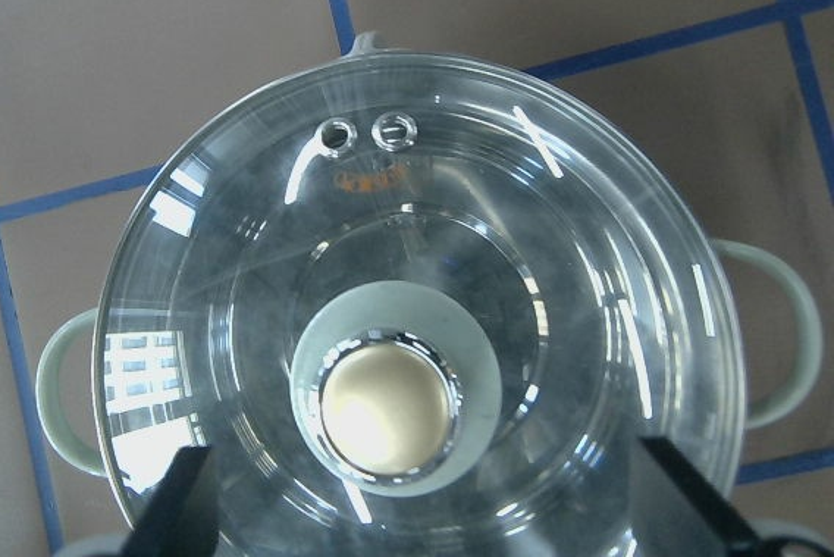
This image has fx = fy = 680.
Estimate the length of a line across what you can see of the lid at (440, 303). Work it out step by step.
True span ≈ 23.9 cm
Edges: (102, 303), (730, 303)
Span in the image = 730 − 102 = 628 px
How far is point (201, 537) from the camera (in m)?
0.132
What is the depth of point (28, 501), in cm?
41.6
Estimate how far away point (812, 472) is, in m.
0.361
